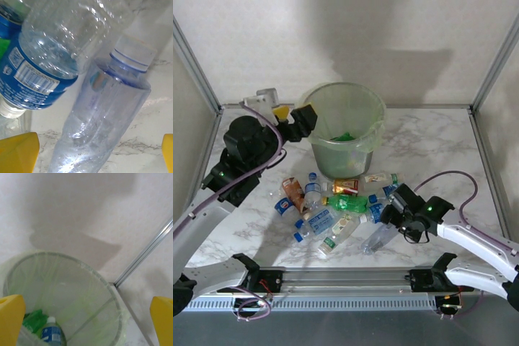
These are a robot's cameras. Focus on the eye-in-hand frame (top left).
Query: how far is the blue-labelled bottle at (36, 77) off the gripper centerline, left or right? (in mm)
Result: left: 49
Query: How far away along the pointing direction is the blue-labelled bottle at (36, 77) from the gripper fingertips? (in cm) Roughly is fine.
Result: 3
